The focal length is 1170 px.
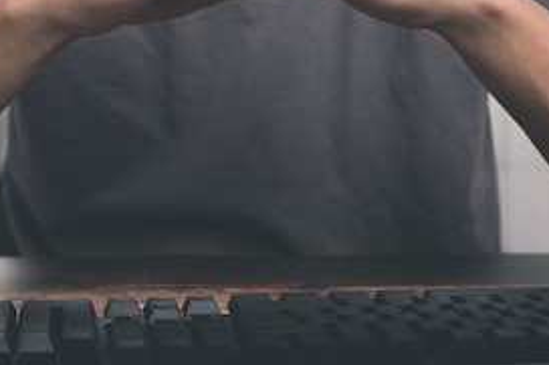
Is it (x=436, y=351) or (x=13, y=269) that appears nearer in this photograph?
(x=436, y=351)

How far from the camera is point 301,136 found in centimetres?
119

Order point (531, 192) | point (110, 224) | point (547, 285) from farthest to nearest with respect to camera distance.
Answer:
point (531, 192)
point (110, 224)
point (547, 285)

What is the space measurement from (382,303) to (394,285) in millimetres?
204

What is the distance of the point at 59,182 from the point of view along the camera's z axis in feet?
3.94

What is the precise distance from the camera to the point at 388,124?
4.03 feet

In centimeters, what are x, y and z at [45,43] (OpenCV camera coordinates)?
(-18, -11, 91)

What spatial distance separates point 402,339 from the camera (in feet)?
1.84

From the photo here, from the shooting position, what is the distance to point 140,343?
21.6 inches

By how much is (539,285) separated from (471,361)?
29 centimetres

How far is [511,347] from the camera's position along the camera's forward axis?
1.85ft

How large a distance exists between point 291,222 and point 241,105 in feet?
0.43

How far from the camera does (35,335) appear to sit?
0.56 metres

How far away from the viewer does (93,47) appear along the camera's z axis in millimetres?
1188

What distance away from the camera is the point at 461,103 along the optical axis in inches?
48.9

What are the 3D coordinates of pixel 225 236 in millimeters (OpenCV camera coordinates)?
(-49, 54, 1158)

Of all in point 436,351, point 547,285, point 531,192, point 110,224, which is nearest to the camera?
point 436,351

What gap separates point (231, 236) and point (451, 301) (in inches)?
21.3

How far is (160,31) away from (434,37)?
28 cm

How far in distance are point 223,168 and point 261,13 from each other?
6.5 inches

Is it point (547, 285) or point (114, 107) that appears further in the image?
point (114, 107)

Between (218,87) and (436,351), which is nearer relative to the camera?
(436,351)

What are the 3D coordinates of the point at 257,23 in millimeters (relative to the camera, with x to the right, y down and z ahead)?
(-18, -163, 1194)
